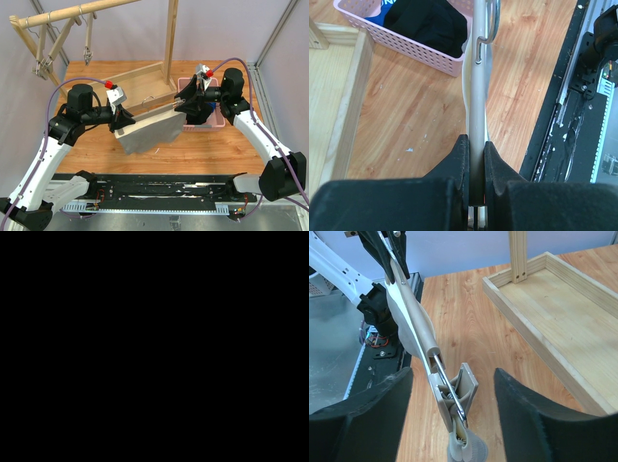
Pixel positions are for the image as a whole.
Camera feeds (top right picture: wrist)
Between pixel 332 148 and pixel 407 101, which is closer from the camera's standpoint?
pixel 332 148

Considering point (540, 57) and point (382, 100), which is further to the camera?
point (540, 57)

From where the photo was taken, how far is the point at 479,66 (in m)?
0.144

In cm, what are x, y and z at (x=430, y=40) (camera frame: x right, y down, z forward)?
(-6.5, -15.2, 42.7)

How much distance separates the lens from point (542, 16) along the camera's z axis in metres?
0.581

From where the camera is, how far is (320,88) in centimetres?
46.2

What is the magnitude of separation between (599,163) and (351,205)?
52.6cm

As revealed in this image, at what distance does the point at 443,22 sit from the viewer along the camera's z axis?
1.439 feet

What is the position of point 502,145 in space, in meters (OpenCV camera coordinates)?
(0.086, 0.065, 0.446)

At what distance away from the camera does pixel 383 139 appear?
0.438 meters

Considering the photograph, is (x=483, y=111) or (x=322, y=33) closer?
(x=483, y=111)

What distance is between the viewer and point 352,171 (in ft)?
1.358

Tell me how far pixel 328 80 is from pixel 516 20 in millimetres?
487

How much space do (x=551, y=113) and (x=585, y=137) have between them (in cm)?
9.5

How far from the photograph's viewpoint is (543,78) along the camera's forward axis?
511 millimetres

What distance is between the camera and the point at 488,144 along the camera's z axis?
0.129 m

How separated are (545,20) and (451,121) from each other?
40.4 cm
